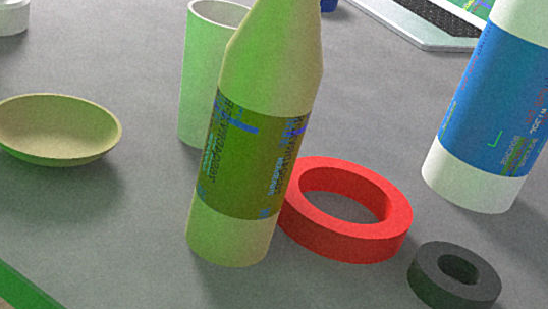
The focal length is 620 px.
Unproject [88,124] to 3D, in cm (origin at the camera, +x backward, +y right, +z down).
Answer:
(-50.4, -15.2, -2.4)

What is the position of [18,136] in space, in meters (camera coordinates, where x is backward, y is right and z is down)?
(-0.472, -0.197, -0.014)

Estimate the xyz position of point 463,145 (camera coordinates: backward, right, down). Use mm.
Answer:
(-544, 165, -8)

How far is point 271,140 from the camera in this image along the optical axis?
364 mm

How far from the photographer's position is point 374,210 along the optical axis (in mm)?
512

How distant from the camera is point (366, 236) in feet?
1.44

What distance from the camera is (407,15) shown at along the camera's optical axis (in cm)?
105.9

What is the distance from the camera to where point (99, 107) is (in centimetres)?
50.5

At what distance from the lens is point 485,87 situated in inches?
20.51

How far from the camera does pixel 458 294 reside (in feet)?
1.37

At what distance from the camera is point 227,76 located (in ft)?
1.18

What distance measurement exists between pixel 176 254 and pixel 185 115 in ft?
0.50

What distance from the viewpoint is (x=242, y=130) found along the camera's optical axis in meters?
0.36
